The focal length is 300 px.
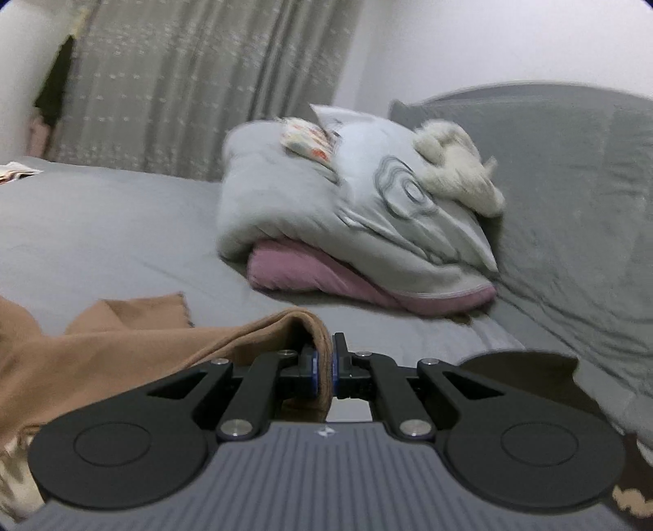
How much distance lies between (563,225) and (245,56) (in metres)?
2.28

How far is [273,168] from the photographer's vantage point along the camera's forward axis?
557 mm

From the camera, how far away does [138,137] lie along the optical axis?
1.83m

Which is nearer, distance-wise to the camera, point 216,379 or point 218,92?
point 216,379

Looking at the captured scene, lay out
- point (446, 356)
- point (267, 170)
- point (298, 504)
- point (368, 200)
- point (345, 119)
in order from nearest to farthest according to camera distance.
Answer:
point (298, 504) → point (446, 356) → point (368, 200) → point (267, 170) → point (345, 119)

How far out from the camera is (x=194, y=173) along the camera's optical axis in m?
2.07

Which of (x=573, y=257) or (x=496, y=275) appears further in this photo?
(x=496, y=275)

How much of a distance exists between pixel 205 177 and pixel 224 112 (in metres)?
0.51

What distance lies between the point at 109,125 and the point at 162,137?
0.50m

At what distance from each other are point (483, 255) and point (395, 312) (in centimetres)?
22.5

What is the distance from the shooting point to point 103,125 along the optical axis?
1695 mm

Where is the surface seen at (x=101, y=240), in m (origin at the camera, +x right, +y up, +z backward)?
(-0.454, 0.053, -0.488)

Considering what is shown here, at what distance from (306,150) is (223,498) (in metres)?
0.62

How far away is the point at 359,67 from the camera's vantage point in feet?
6.96

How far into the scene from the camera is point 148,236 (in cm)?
57.1

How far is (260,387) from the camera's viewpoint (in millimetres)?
73

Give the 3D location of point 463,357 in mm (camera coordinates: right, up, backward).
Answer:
(209, -140, -426)

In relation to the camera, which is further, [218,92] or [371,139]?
[218,92]

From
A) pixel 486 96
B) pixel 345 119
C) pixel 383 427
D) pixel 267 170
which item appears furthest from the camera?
pixel 486 96

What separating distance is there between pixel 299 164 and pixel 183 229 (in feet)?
1.05

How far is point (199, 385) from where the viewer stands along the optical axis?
7.0cm

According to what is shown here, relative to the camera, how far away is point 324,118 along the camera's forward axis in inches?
29.24

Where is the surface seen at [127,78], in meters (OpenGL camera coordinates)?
(-1.529, 1.438, -1.616)
